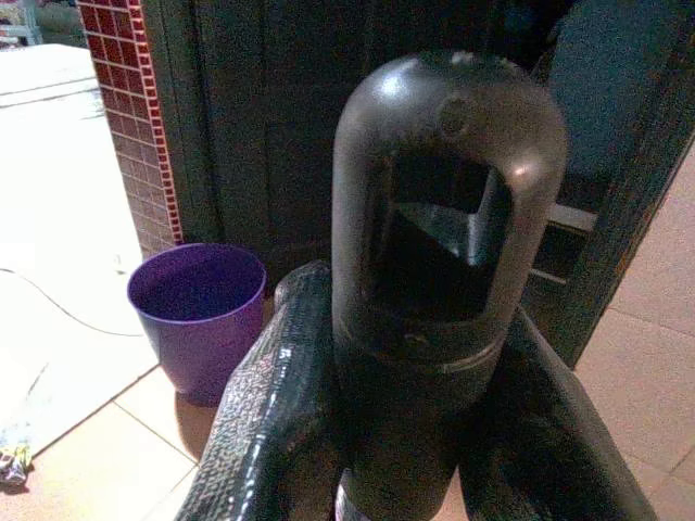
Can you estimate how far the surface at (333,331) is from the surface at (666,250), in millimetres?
613 millimetres
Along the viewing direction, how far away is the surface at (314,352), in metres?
0.066 metres
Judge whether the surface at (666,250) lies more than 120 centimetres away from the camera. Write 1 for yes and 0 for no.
0
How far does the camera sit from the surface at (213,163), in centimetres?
104.0 centimetres
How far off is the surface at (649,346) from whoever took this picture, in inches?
23.9 inches
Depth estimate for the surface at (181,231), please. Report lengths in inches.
42.4 inches
